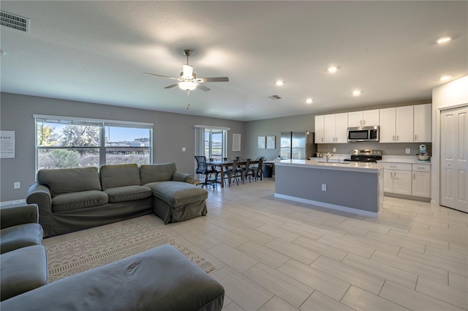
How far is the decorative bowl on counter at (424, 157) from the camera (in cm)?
491.8
